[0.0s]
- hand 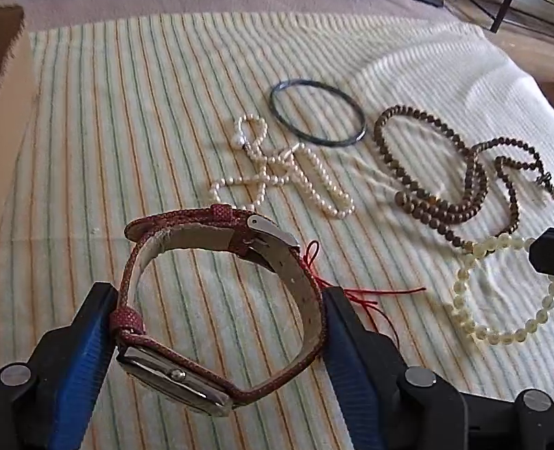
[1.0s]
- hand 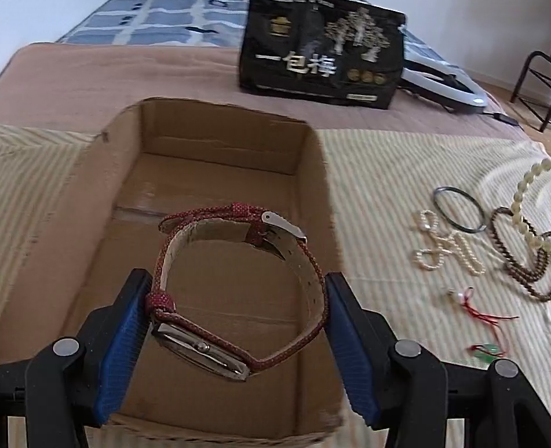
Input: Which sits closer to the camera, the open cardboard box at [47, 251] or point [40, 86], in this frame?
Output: the open cardboard box at [47, 251]
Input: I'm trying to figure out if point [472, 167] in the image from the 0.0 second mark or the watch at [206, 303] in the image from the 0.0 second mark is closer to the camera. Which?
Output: the watch at [206, 303] in the image from the 0.0 second mark
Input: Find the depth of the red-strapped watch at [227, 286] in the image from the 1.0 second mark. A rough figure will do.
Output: around 251 mm
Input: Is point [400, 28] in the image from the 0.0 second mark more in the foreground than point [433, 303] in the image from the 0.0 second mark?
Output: no
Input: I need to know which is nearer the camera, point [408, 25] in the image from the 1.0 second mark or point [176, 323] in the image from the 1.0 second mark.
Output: point [176, 323] in the image from the 1.0 second mark
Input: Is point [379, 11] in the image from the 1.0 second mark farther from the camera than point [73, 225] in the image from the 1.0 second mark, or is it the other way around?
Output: point [379, 11] in the image from the 1.0 second mark
